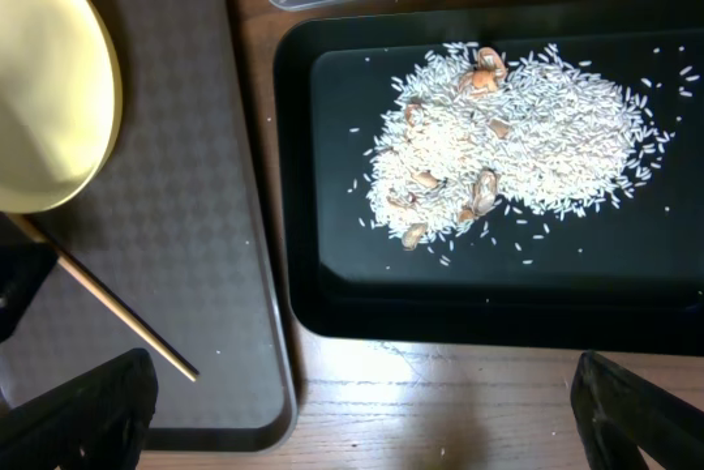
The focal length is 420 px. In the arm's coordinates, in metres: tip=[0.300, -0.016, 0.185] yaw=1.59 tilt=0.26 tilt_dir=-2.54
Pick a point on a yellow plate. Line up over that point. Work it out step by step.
Yellow plate: pixel (33, 85)
Going straight down, the gripper lands at: (403, 226)
Error right in the image ≈ -0.266 m
Error up in the image ≈ 0.094 m
Image right, in the arm's axes = (cos(yaw), sin(yaw)) = (cos(1.59), sin(1.59)) = (-0.019, 1.000)
Image up, in the arm's axes = (-sin(yaw), cos(yaw)) = (-1.000, -0.019)
Move = error right × image right + error up × image up = -0.266 × (-0.019, 1.000) + 0.094 × (-1.000, -0.019) = (-0.089, -0.268) m
Target = tip + move = (0.300, -0.016) + (-0.089, -0.268) = (0.211, -0.284) m
Distance to move = √((-0.089)² + (-0.268)²) = 0.282 m
Lined up before moving (within 0.02 m)? 0.282 ≥ 0.02, so no
